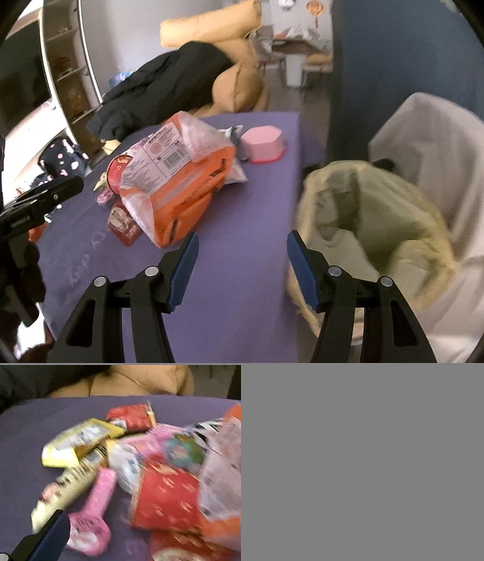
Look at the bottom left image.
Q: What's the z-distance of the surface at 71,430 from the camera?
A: 12.3 inches
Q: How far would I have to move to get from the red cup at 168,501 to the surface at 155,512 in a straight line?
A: 0.5 inches
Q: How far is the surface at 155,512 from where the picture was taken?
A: 7.0 inches
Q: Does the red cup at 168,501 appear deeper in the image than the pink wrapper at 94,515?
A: no
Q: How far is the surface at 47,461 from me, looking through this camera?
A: 11.1 inches
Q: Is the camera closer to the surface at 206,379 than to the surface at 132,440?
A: no
